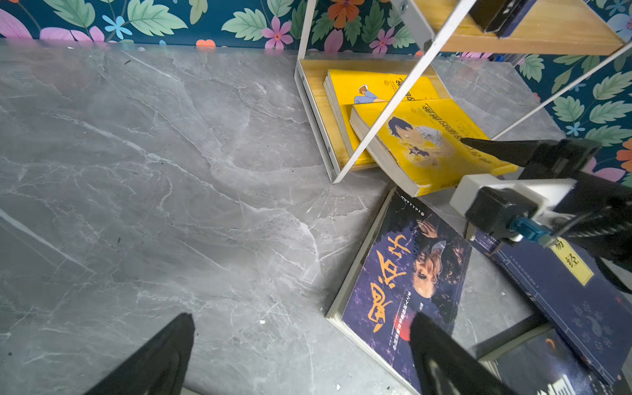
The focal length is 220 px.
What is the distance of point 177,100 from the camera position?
0.325 meters

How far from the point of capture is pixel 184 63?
1.160 ft

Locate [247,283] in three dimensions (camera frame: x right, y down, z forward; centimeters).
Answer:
(-6.4, 9.0, 25.6)

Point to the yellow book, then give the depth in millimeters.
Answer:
(427, 147), 283 millimeters

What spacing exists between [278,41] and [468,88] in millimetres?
457

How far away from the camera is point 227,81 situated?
36.0 centimetres

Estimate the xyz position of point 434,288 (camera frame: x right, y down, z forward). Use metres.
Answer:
(0.176, 0.111, 0.294)

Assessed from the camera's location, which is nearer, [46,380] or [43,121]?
[46,380]

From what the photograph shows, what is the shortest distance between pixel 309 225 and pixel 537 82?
32.06 inches

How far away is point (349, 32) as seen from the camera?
458mm

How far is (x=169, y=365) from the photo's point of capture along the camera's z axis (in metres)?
0.077

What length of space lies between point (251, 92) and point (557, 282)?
1.767 feet

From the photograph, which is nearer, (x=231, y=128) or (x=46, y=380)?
(x=46, y=380)

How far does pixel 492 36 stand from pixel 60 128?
0.455m

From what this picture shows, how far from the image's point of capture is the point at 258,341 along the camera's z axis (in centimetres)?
23.8

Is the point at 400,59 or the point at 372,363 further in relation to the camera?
the point at 400,59

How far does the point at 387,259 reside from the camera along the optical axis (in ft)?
0.932

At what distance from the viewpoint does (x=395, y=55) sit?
1.756ft
